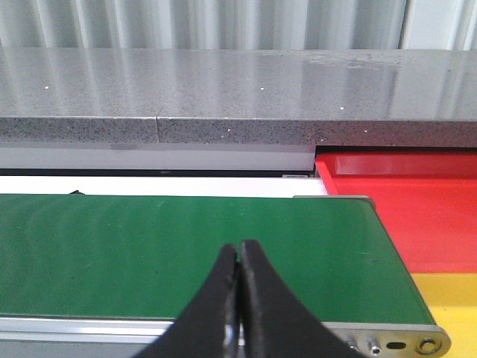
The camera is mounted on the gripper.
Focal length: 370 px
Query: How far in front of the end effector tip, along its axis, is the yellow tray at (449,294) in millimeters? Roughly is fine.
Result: 170 mm
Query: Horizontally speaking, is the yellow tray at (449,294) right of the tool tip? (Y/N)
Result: Y
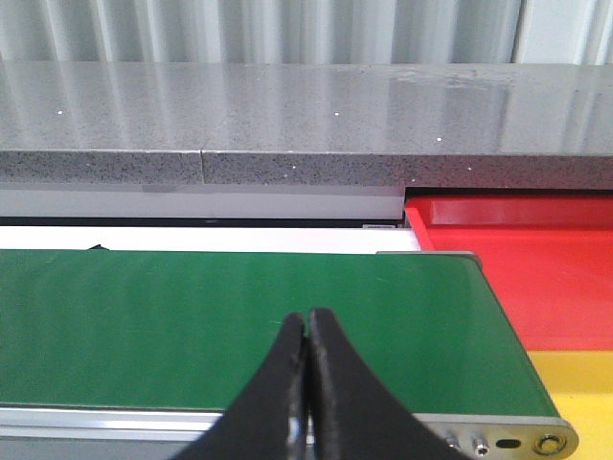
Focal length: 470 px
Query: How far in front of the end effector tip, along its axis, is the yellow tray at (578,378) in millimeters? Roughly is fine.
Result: 170 mm
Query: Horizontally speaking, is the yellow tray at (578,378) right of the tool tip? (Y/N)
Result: Y
